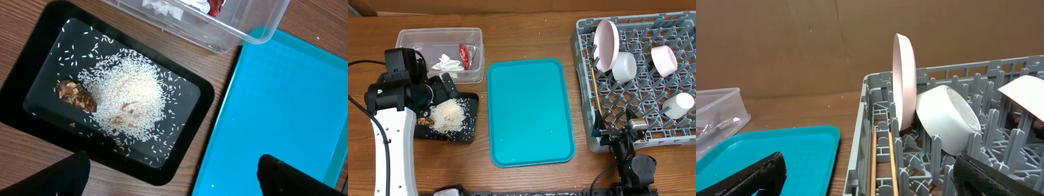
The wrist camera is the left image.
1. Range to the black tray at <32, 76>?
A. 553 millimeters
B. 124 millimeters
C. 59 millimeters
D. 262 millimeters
D.
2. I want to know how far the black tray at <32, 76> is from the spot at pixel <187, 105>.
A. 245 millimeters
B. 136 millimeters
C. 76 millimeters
A.
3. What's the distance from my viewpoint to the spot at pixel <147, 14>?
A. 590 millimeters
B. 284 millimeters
B.
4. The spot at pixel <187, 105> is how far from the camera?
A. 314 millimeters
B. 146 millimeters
A.
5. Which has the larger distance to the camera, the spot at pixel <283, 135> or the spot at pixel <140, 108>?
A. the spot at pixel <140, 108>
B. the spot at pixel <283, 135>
B.
